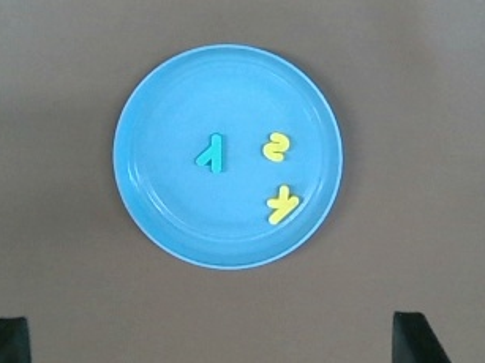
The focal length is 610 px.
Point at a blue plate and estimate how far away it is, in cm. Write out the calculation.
Pixel: (228, 144)
Opposite edges: (114, 157), (342, 157)
Size in the image = 342 − 114 = 228 px
Physical size ≈ 19.8 cm
Distance from the camera = focal length × physical size / size in the image = 610 × 19.8 / 228 = 53.0 cm
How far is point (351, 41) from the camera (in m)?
0.535
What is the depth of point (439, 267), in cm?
55.4
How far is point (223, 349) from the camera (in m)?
0.572
